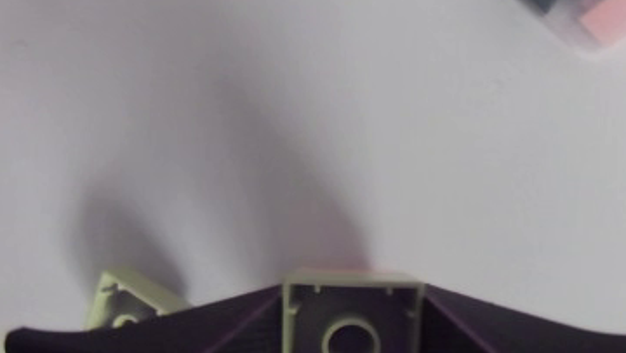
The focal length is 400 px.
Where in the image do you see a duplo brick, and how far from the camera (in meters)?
[352, 350], 0.081 meters

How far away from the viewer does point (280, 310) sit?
8.3 centimetres

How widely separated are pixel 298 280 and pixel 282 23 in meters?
0.105

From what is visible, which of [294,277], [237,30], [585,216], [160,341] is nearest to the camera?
[160,341]

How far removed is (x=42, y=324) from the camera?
13.5 cm

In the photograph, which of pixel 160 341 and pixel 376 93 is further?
pixel 376 93

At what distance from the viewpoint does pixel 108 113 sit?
0.484 ft

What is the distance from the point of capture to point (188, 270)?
0.438ft

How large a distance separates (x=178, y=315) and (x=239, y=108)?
0.092 metres

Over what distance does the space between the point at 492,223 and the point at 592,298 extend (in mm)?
53

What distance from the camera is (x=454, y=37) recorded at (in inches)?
5.54

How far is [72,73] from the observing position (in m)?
0.153

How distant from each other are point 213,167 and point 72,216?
0.219ft

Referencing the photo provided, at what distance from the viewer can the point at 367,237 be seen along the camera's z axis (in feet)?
0.427

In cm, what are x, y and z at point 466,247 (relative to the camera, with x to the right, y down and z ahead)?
(5.2, 2.4, 12.7)

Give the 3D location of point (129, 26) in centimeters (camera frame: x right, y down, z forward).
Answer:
(-8.3, -6.6, 15.4)

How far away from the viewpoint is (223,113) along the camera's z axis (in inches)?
5.61

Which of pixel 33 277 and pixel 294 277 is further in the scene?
pixel 33 277
